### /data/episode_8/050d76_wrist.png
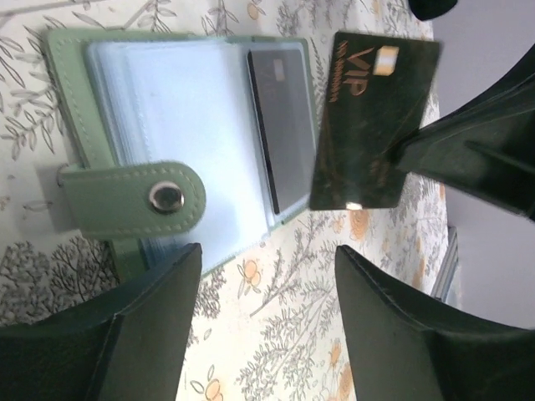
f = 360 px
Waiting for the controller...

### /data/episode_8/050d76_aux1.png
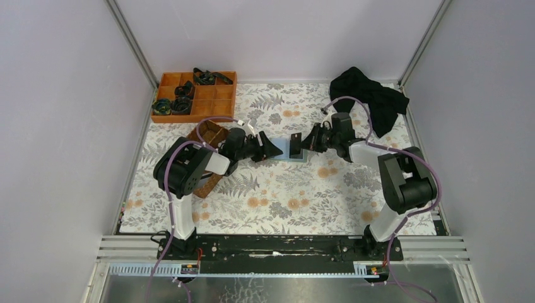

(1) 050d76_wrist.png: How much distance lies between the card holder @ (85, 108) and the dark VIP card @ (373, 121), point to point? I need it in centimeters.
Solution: 12.2 centimeters.
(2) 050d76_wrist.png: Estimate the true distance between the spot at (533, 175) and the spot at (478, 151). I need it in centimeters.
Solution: 3.7 centimeters.
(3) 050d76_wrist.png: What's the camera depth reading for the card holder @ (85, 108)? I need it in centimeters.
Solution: 12.1 centimeters.
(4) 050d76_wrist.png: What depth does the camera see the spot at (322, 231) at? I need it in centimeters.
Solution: 25.9 centimeters.
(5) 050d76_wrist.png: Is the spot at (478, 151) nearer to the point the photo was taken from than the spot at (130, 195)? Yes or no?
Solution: No.
